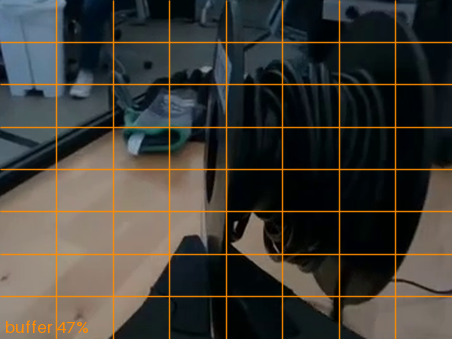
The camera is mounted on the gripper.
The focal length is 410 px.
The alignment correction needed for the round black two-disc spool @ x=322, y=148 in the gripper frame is two centimetres right and three centimetres up.
